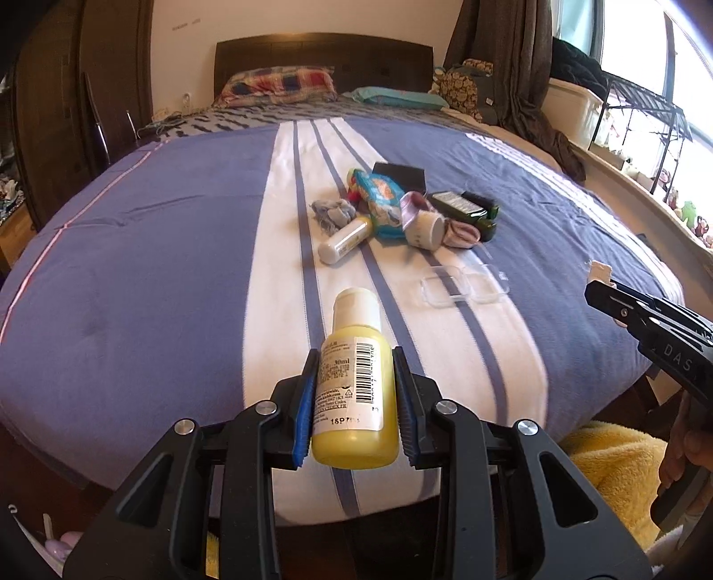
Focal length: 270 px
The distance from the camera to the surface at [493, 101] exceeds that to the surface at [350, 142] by 663 mm.
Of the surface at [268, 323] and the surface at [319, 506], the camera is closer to the surface at [319, 506].
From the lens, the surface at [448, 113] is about 1302 mm away.
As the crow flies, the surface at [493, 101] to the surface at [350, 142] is 1312 mm.
